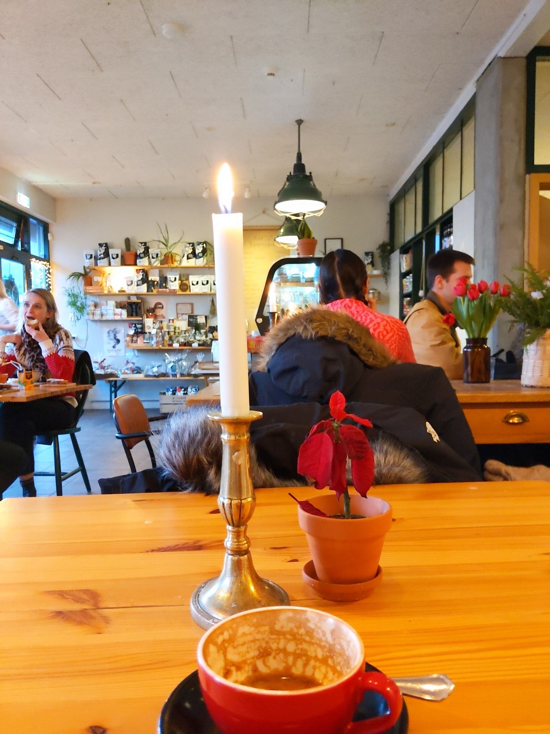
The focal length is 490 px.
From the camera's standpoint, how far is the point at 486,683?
0.37 m

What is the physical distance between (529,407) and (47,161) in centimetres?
527

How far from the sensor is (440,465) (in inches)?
38.1

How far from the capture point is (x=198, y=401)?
1763 millimetres

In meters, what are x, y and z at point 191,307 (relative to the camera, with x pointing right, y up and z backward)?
(-1.16, 0.82, -6.83)

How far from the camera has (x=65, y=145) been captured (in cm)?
477

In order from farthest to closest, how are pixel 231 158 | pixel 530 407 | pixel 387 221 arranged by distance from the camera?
pixel 387 221 → pixel 231 158 → pixel 530 407

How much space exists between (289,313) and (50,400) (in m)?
2.13

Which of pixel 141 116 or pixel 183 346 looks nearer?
pixel 141 116

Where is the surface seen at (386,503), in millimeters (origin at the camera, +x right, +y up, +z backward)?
(112, -137, -498)

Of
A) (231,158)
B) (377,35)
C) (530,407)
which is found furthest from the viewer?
(231,158)

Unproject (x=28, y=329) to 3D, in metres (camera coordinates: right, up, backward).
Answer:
(-1.57, 0.24, -3.15)

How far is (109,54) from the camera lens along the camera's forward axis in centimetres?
321

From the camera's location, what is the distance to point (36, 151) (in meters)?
4.90

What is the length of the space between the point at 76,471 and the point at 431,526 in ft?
9.23

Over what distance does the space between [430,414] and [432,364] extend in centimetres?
114

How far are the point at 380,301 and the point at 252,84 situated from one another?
3597 mm

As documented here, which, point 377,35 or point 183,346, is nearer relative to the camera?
point 377,35

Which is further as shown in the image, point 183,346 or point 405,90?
point 183,346

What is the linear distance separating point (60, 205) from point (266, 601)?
284 inches

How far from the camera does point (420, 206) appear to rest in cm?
532

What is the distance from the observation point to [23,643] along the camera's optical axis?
1.40 ft

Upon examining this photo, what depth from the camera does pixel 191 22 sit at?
2.90m
